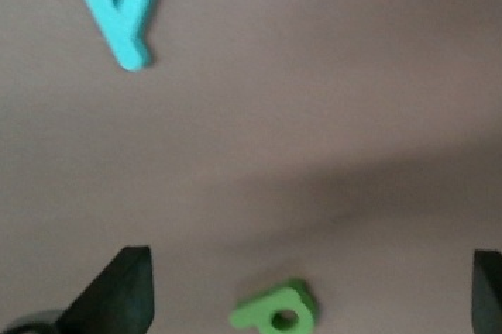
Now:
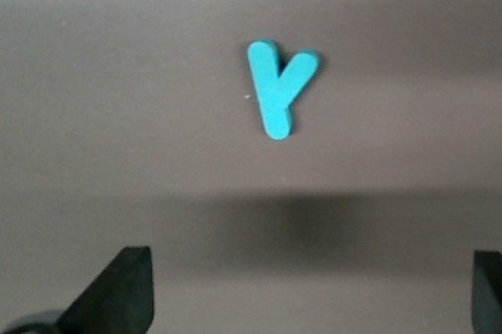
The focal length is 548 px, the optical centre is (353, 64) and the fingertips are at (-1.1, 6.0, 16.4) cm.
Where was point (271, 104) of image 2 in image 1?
[116, 36]
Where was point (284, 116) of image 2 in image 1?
[132, 47]
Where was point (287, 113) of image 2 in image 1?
[136, 44]
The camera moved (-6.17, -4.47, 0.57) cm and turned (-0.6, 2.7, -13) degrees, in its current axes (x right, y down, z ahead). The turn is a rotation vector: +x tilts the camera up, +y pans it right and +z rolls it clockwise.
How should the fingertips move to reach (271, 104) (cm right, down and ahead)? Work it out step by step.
In image 1: (116, 36)
Lens distortion: small
Corrected for the turn = (116, 36) rotated by (0.6, -2.7, 13) degrees = (98, -27)
Parallax in x = 98 - 271 = -173 px
Pixels from centre = 98 - 353 = -255 px
Depth = (focal length * move right - pixels from centre * move ahead) / parallax = (548 * (-6.17) - (-255) * 0.57) / (-173) = (-3381.16 - (-145.35)) / (-173) = -3235.81 / (-173) = 18.7 cm
Right of the camera = (x - centre x) * depth / focal length = (271 - 353) * 18.7 / 548 = -2.8 cm
Down from the camera = (y - centre y) * depth / focal length = (104 - 64) * 18.7 / 548 = 1.4 cm
Offset = (right, down, depth) - fingertips = (-2.8, 1.4, 18.7) - (-1.1, 6.0, 16.4) = (-1.7, -4.6, 2.3) cm
If I closed now, would that point be between the fingertips? no
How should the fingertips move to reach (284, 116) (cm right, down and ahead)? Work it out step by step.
In image 1: (132, 47)
Lens distortion: small
Corrected for the turn = (132, 47) rotated by (0.6, -2.7, 13) degrees = (112, -12)
Parallax in x = 112 - 284 = -172 px
Pixels from centre = 112 - 353 = -241 px
Depth = (focal length * move right - pixels from centre * move ahead) / parallax = (548 * (-6.17) - (-241) * 0.57) / (-172) = (-3381.16 - (-137.37)) / (-172) = -3243.79 / (-172) = 18.9 cm
Right of the camera = (x - centre x) * depth / focal length = (284 - 353) * 18.9 / 548 = -2.4 cm
Down from the camera = (y - centre y) * depth / focal length = (116 - 64) * 18.9 / 548 = 1.8 cm
Offset = (right, down, depth) - fingertips = (-2.4, 1.8, 18.9) - (-1.1, 6.0, 16.4) = (-1.3, -4.2, 2.5) cm
If I closed now, would that point be between the fingertips? no
